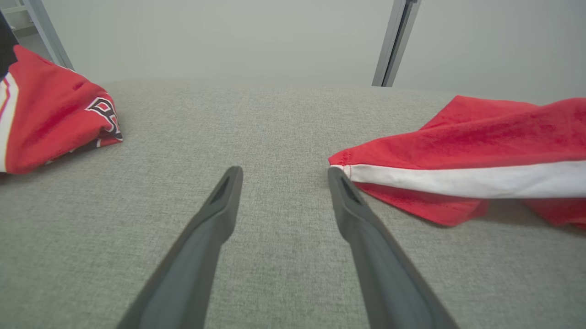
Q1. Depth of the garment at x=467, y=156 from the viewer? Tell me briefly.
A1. Around 15.6 centimeters.

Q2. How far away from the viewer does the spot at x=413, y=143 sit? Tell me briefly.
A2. Estimated at 16.6 centimeters.

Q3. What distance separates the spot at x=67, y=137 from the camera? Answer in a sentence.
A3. The depth is 19.5 centimeters.

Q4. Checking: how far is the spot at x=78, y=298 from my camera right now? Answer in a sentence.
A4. Its depth is about 12.3 centimeters.

